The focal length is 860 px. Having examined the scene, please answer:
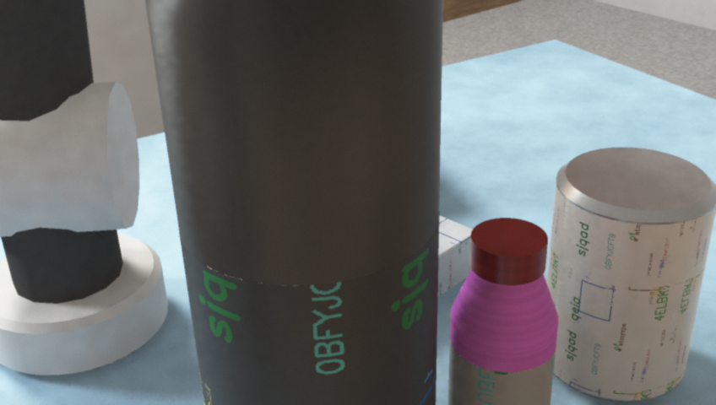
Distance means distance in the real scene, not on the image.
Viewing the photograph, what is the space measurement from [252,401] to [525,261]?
11.6 centimetres

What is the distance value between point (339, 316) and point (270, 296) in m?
0.022

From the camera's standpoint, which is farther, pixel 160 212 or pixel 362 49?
pixel 160 212

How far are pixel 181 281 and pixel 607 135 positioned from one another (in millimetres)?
376

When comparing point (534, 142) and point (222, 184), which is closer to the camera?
point (222, 184)

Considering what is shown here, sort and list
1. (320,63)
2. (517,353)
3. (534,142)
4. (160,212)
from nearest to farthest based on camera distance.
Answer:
(320,63)
(517,353)
(160,212)
(534,142)

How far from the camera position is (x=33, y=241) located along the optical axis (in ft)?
1.455

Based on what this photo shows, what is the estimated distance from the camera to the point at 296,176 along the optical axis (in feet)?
0.782

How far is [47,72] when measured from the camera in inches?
16.50

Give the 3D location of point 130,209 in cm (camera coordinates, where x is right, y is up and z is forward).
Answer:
(-12.2, -0.4, 46.2)

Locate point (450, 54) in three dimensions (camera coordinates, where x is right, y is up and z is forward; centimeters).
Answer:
(38.6, 61.9, 361.1)

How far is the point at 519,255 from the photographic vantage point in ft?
1.073

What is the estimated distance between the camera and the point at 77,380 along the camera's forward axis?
1.508 feet

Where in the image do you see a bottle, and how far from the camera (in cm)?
[503, 319], 33.7 cm

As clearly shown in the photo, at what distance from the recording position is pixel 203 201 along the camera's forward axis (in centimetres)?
25.4

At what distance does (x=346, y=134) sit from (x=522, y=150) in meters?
0.478

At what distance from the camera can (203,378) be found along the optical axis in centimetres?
30.4

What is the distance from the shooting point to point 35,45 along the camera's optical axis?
1.360ft
